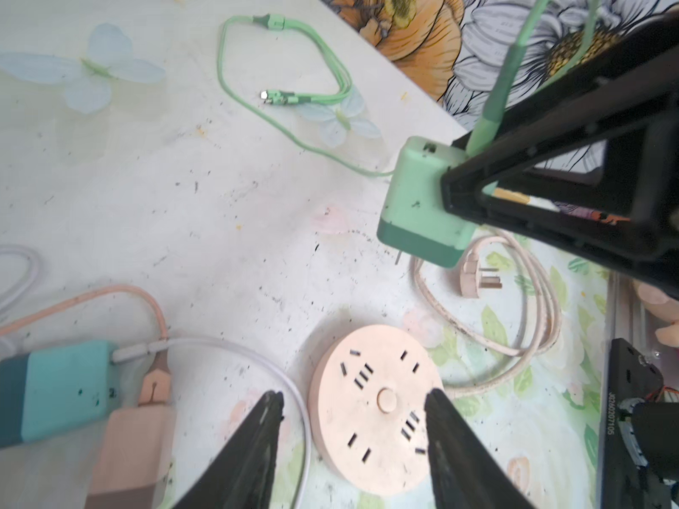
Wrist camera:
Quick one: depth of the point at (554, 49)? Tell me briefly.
It's 36.9 cm away.
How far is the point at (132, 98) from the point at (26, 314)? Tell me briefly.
~18.9 cm
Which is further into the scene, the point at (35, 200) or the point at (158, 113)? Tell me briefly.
The point at (158, 113), I'd say.
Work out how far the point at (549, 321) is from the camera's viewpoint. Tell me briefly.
I'd estimate 31.9 cm.
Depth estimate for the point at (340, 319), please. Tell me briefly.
24.9 cm.
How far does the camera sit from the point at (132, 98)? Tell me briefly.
It's 27.1 cm away.
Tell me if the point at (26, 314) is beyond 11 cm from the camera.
yes
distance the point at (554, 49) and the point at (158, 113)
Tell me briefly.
About 49.5 cm.
